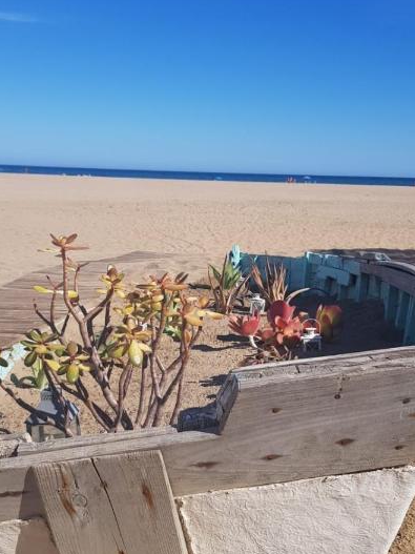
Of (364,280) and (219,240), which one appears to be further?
(219,240)

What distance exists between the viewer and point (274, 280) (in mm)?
5771

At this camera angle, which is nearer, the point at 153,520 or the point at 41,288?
the point at 153,520

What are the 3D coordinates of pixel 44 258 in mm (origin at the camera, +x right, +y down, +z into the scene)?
(-2792, -323, 11268)

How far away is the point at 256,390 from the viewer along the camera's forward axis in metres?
1.50

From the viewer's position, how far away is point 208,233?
1458 centimetres

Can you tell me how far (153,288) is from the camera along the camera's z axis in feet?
8.01

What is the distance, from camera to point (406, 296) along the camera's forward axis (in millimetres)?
4148

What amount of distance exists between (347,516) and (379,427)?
300mm

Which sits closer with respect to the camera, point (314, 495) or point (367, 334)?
point (314, 495)

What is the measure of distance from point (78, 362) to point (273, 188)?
136ft

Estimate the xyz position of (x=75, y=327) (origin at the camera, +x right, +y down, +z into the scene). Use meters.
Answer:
(-1.11, 0.42, 5.51)

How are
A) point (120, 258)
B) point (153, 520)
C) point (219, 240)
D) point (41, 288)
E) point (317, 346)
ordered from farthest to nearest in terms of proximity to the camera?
point (219, 240)
point (120, 258)
point (317, 346)
point (41, 288)
point (153, 520)

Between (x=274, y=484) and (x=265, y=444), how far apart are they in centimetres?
14

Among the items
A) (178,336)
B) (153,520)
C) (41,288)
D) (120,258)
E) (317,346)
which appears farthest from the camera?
(120,258)

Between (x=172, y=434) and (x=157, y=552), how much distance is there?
32 centimetres

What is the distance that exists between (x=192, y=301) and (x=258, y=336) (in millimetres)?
2452

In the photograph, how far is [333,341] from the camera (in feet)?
15.0

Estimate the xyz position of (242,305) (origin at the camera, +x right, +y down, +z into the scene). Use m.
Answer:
(0.32, 0.26, 6.14)

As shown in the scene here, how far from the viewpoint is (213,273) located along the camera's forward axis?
6.14 metres

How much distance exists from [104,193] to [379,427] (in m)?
30.0

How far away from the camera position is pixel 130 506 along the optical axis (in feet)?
5.19

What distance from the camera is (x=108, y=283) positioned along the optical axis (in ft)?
7.79
